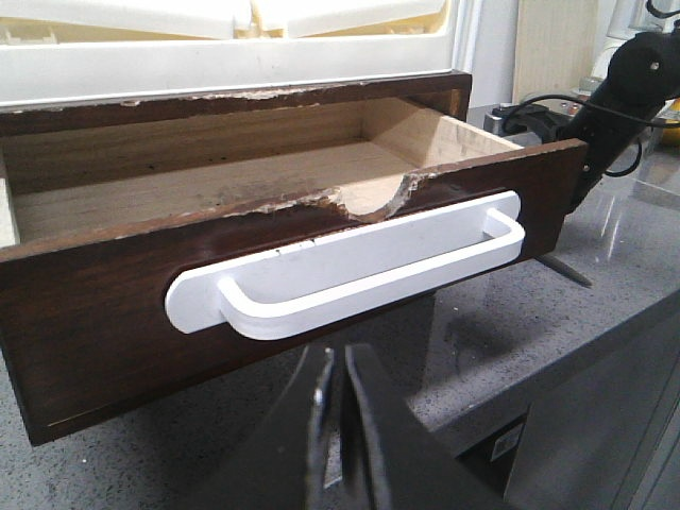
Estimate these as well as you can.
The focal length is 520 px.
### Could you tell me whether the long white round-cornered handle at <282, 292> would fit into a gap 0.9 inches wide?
no

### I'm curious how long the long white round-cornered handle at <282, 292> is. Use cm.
18.0 centimeters

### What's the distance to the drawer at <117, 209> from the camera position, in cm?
34.9 centimeters

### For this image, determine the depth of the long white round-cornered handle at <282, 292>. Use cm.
23.5 centimeters

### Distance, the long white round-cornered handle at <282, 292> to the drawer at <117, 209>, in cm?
17.2 centimeters

